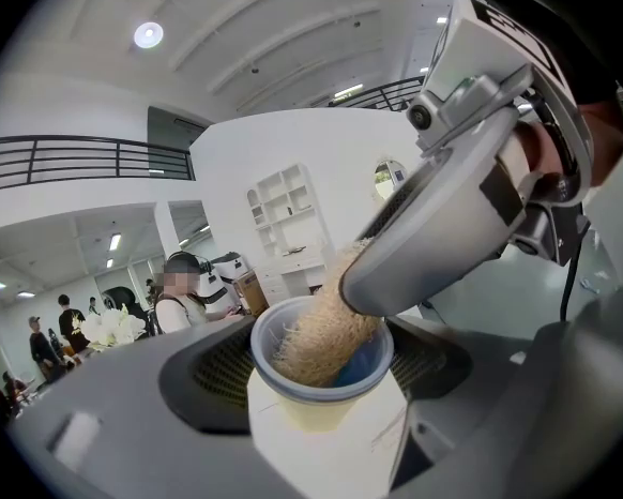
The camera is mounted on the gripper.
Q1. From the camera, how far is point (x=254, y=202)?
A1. around 2343 millimetres

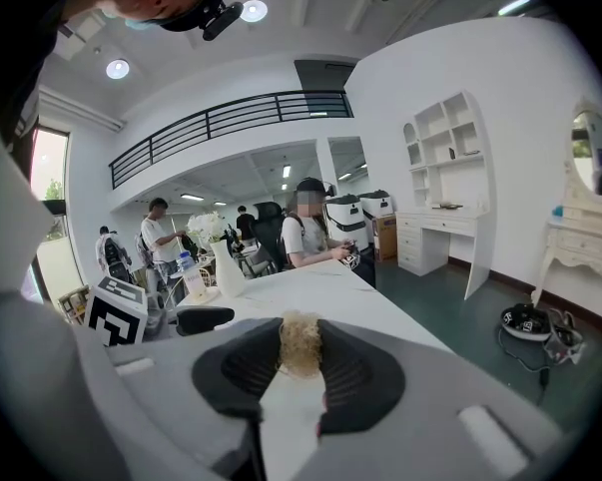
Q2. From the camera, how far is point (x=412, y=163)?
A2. around 1578 millimetres

